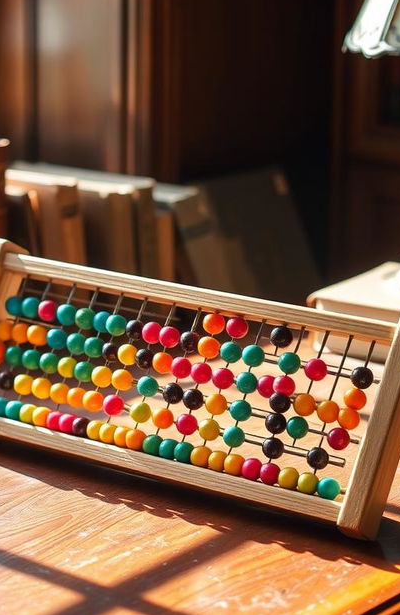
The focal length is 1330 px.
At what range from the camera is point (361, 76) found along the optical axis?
2.60m

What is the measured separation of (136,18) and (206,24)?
0.22 meters

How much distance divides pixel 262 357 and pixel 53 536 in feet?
0.86

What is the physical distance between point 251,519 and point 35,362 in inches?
11.7

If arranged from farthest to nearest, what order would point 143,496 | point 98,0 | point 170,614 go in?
point 98,0 → point 143,496 → point 170,614

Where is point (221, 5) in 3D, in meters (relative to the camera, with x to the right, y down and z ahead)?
(0.04, -0.55, 2.45)

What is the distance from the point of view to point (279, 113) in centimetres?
268

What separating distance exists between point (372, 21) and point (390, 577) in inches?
32.2

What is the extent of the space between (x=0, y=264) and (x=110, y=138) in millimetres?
936

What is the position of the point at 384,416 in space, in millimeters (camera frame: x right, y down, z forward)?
(165, 98, 1192)

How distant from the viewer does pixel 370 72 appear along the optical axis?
259cm

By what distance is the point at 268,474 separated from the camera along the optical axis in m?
1.25

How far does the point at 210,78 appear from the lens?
2.46 meters

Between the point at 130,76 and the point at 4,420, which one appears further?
the point at 130,76

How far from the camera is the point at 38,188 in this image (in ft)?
6.45

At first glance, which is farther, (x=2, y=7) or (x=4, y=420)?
(x=2, y=7)

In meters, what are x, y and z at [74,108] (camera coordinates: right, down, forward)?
(-0.22, -0.35, 2.34)

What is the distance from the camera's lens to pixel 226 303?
50.6 inches

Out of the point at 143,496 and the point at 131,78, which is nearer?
the point at 143,496

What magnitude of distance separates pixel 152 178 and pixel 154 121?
0.33ft

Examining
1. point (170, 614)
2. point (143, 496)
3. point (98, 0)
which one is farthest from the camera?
point (98, 0)

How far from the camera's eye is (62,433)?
4.50ft

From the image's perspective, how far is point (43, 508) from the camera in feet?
4.16
